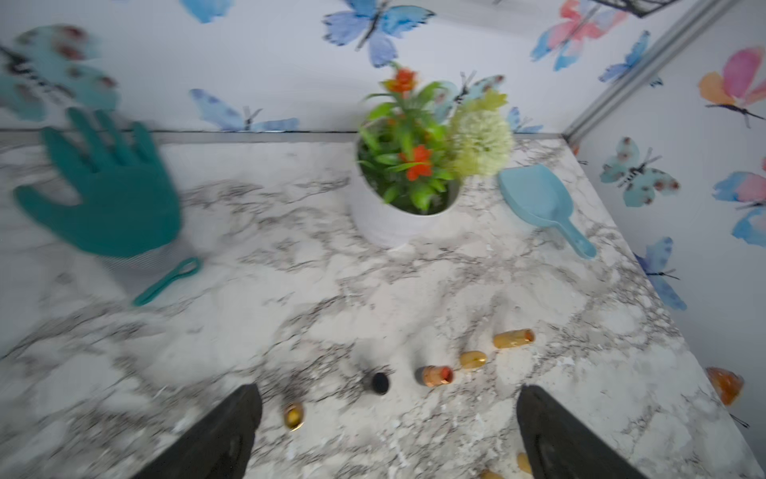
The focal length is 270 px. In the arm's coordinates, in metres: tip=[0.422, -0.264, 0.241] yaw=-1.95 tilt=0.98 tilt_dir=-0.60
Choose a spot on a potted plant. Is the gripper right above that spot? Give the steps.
Potted plant: pixel (419, 157)
Spot straight below the gripper: (321, 392)
Offset right in the picture ≈ 0.045 m
Offset up in the picture ≈ 0.165 m
Picture right, in the arm's axes = (cos(yaw), sin(yaw)) = (cos(-1.95), sin(-1.95)) = (-0.370, -0.929)
Picture up, in the arm's axes = (-sin(yaw), cos(yaw)) = (0.929, -0.370)
Move = offset right · picture right + offset up · picture up = 0.045 · (-0.370, -0.929) + 0.165 · (0.929, -0.370) = (0.137, -0.103) m
New position = tip + move = (0.422, -0.264) + (0.137, -0.103) = (0.559, -0.367) m
Distance to move = √(0.137² + (-0.103)²) = 0.171 m
Lined up (within 0.02 m)? 0.171 ≥ 0.02, so no
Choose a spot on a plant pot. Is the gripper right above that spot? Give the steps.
Plant pot: pixel (387, 225)
Spot straight below the gripper: (321, 392)
Offset right in the picture ≈ 0.046 m
Offset up in the picture ≈ 0.153 m
Picture right, in the arm's axes = (cos(yaw), sin(yaw)) = (cos(-1.95), sin(-1.95)) = (-0.370, -0.929)
Picture up, in the arm's axes = (-sin(yaw), cos(yaw)) = (0.929, -0.370)
Move = offset right · picture right + offset up · picture up = 0.046 · (-0.370, -0.929) + 0.153 · (0.929, -0.370) = (0.125, -0.099) m
New position = tip + move = (0.422, -0.264) + (0.125, -0.099) = (0.547, -0.363) m
Distance to move = √(0.125² + (-0.099)²) = 0.159 m
Lined up (within 0.02 m)? 0.159 ≥ 0.02, so no
